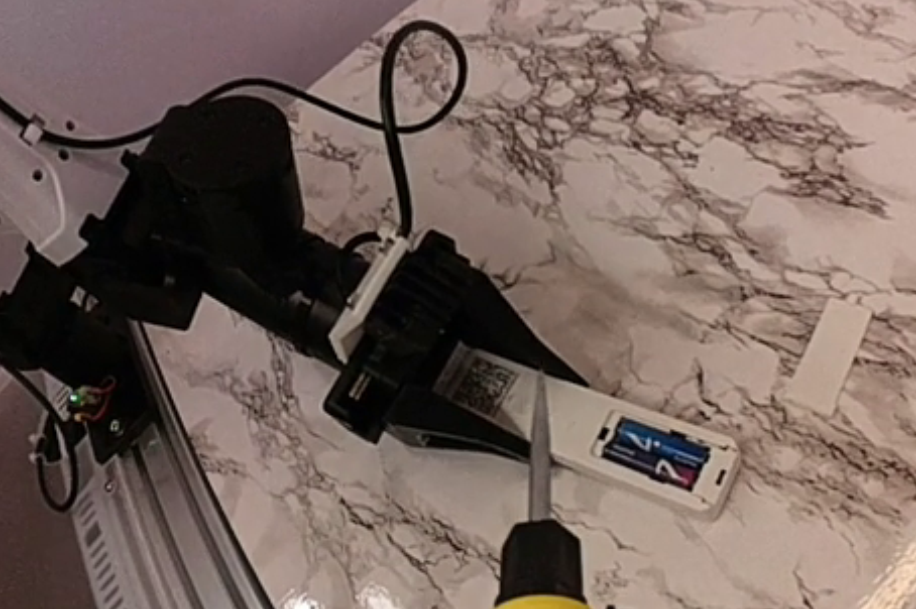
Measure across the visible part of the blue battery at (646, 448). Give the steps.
Real span ≈ 4.2 cm
Edge pixels: (612, 434), (700, 470)
Span in the image = √((700 - 612)² + (470 - 434)²) = 95 px
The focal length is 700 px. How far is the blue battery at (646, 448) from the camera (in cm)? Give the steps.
Depth = focal length · real span / span in the image = 700 · 4.2 / 95 = 30.9 cm
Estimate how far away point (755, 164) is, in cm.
39.5
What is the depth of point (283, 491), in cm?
38.8
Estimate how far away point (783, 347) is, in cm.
32.3
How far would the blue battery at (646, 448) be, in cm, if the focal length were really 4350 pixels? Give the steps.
Depth = focal length · real span / span in the image = 4350 · 4.2 / 95 = 192.3 cm
